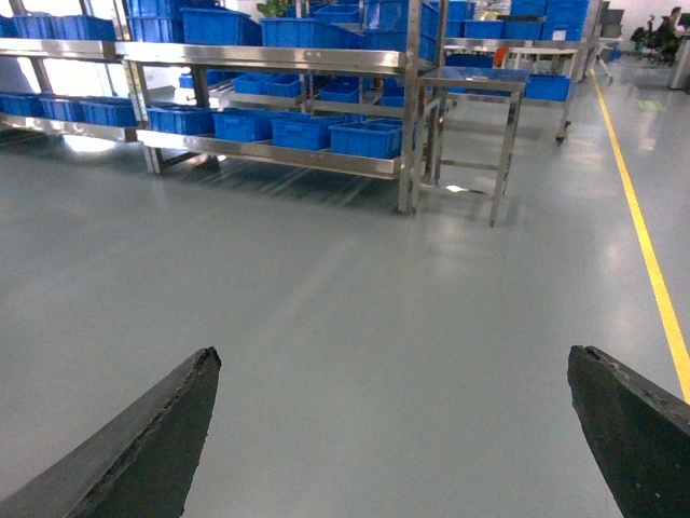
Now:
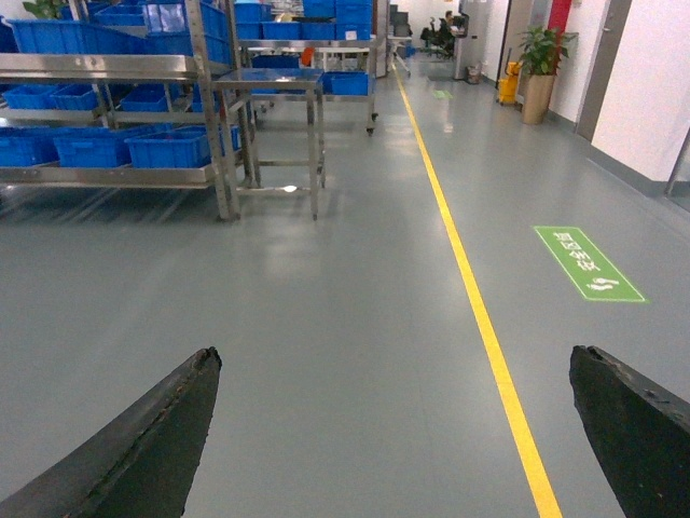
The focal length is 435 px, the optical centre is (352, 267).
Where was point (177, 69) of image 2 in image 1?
[388, 64]
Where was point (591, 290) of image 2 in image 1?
out of view
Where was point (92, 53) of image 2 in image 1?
[318, 47]
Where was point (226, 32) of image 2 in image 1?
[436, 30]
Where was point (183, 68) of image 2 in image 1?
[395, 63]
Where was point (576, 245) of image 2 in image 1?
out of view
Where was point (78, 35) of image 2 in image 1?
[311, 31]
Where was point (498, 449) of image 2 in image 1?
out of view
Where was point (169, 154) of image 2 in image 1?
[365, 144]
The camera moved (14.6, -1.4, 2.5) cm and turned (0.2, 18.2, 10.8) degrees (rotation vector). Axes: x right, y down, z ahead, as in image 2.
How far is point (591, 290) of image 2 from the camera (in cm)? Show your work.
In image 1: out of view, so can't triangulate
Depth by eye ≈ 192.2 cm
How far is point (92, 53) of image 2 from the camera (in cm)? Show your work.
In image 1: (318, 47)
Lens distortion: small
Corrected for the turn = (318, 47) rotated by (-0.2, -18.2, -10.8) degrees = (125, 53)
Parallax in x = 125 - 92 = 33 px
Pixels from centre = 125 - 352 = -227 px
Depth = (focal length · move right - pixels from centre · move ahead) / parallax = (435 · 14.6 - (-227) · 2.5) / 33 = (6351 - (-567.5)) / 33 = 6918.5 / 33 = 209.7 cm
